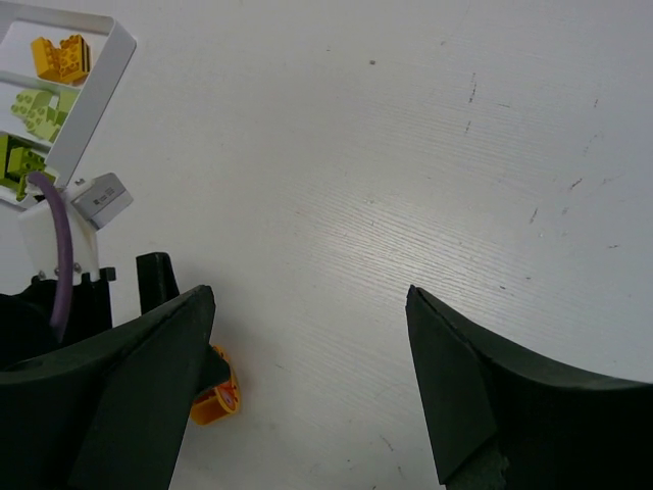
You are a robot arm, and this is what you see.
**Length of the straight line joining the spot at (523,217) and the spot at (113,128) (mm)? Roughly is fine. Tell me briefly.**
approx 487 mm

**farther from camera: the spot at (260,406) than the spot at (113,128)? Reply YES or NO.**
NO

**Less than 100 mm from the camera: is that where the spot at (523,217) is? Reply YES or NO.**
NO

**Distance from the spot at (367,472) to the spot at (548,392) (mm)? Roughly is fine. Tell me briefly.**
Just about 316 mm.

